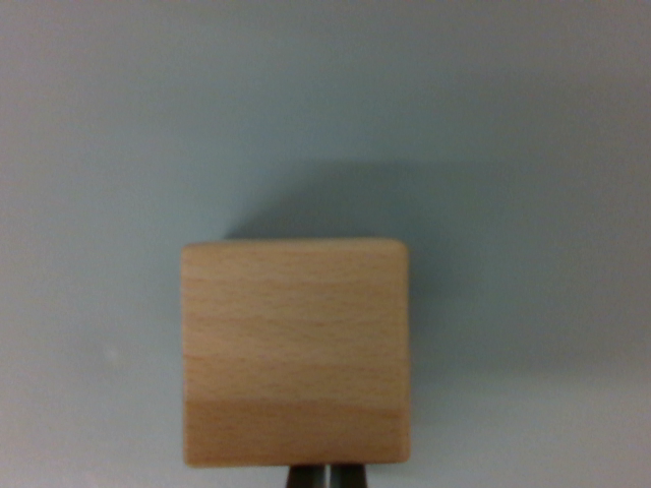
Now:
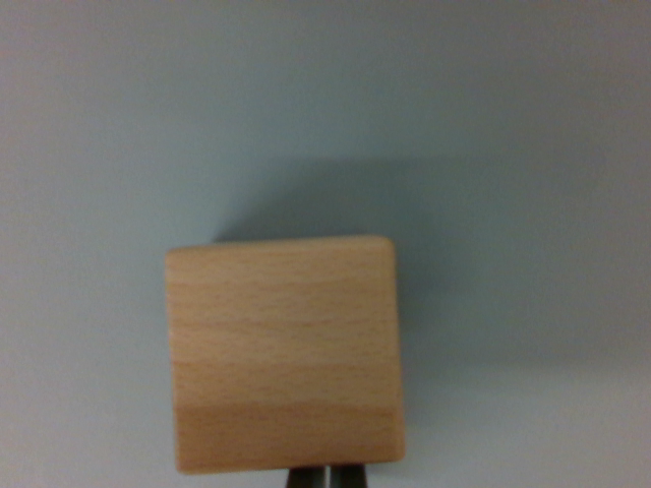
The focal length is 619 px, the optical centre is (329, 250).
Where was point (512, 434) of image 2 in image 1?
[518, 224]
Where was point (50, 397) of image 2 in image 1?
[54, 183]
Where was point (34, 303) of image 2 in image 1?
[37, 87]
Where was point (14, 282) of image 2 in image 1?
[18, 65]
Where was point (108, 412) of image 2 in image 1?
[112, 200]
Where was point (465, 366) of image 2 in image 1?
[471, 155]
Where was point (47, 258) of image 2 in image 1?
[50, 41]
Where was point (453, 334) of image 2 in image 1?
[459, 123]
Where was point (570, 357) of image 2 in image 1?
[577, 145]
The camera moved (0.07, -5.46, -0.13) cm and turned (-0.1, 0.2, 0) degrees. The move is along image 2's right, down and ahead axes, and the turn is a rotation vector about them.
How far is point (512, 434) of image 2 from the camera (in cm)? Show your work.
In image 1: (518, 224)
Lens distortion: small
Without the rotation = (518, 224) rotated by (0.1, -0.2, 0) degrees = (516, 223)
Shift in y = 223 - 434 = -211 px
Pixels from centre = 223 - 250 = -27 px
Depth = (focal length * move down - pixels from centre * move ahead) / shift = (619 * (-5.46) - (-27) * (-0.13)) / (-211) = (-3379.74 - 3.51) / (-211) = -3383.25 / (-211) = 16.0 cm
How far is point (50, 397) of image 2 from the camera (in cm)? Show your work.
In image 1: (54, 183)
Lens distortion: small
Without the rotation = (54, 183) rotated by (0.1, -0.2, 0) degrees = (51, 182)
Shift in y = 182 - 397 = -215 px
Pixels from centre = 182 - 250 = -68 px
Depth = (focal length * move down - pixels from centre * move ahead) / shift = (619 * (-5.46) - (-68) * (-0.13)) / (-215) = (-3379.74 - 8.84) / (-215) = -3388.58 / (-215) = 15.8 cm
